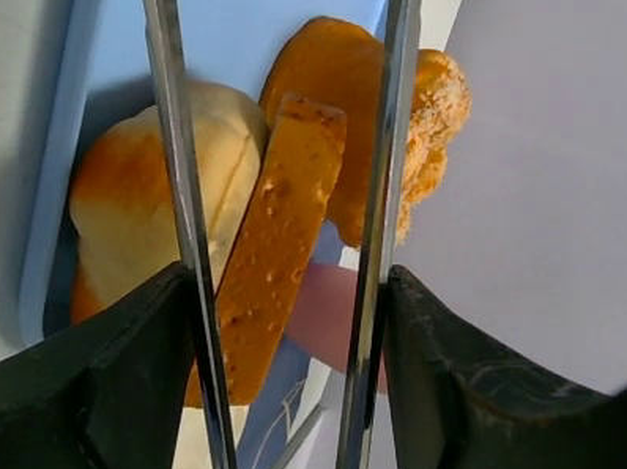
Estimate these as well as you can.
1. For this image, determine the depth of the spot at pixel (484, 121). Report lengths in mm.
816
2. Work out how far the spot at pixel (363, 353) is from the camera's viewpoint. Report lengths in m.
0.135
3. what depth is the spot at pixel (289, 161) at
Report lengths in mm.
194
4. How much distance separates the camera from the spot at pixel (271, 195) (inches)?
7.6
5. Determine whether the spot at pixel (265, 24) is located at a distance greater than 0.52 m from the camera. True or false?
False
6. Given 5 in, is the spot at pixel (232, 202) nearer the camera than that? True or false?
False
